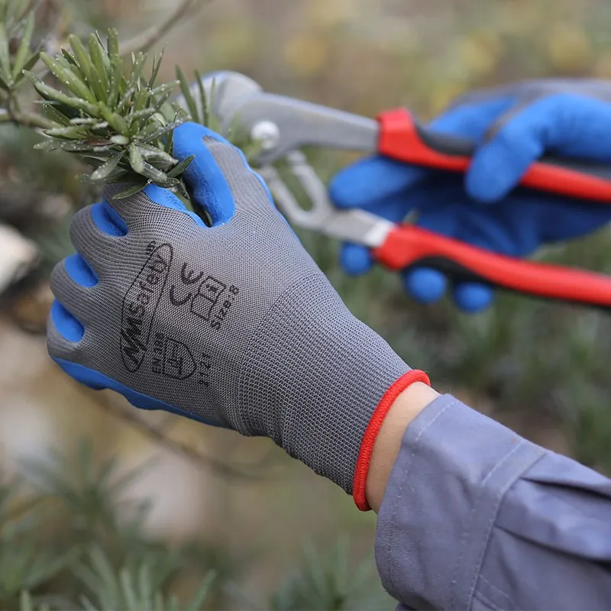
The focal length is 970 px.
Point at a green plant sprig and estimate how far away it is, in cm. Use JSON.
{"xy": [112, 114], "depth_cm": 42.1}
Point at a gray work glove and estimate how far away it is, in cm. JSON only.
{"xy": [219, 315], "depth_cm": 46.1}
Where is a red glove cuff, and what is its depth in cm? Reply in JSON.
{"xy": [375, 431], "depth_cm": 44.8}
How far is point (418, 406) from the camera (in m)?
0.447
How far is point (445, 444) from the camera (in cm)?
42.8
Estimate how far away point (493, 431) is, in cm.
43.4
